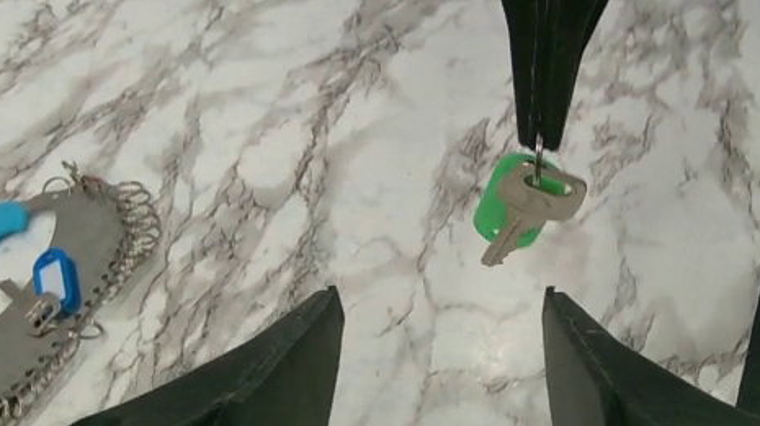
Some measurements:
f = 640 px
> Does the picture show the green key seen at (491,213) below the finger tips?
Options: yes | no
no
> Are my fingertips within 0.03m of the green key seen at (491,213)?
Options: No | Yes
No
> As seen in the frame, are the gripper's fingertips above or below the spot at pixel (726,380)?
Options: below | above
above
